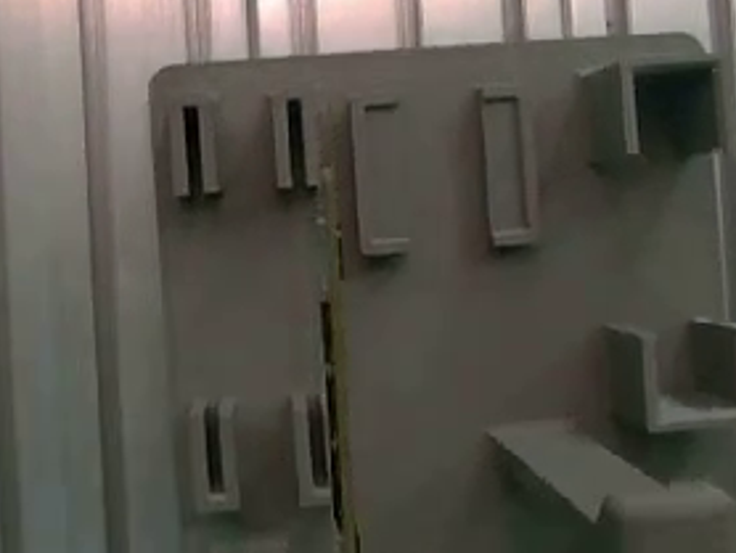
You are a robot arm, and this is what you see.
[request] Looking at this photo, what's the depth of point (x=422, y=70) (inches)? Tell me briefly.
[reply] Looks like 15.2 inches.
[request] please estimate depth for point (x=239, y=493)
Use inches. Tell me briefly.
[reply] 15.2 inches, roughly.
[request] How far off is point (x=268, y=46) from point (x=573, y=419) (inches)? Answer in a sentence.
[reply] It comes to 7.0 inches.
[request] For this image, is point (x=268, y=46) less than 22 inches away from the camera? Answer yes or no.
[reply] yes
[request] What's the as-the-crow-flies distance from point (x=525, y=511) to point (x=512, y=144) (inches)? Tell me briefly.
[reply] Looks like 5.3 inches.
